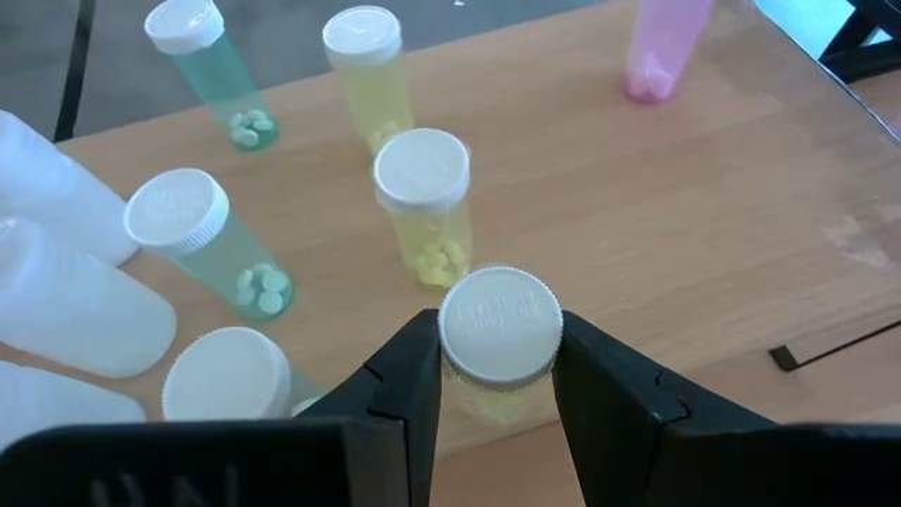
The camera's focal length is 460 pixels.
Is the width of the white cap @ (499, 314) above 4 cm? True or false? -> False.
how far apart the white cap @ (499, 314) and the pink bottle @ (670, 21)
Use cm. Number only. -> 15.3
checking depth order, the white cap @ (499, 314) or the small bottle @ (186, 23) nearer the camera? -> white cap
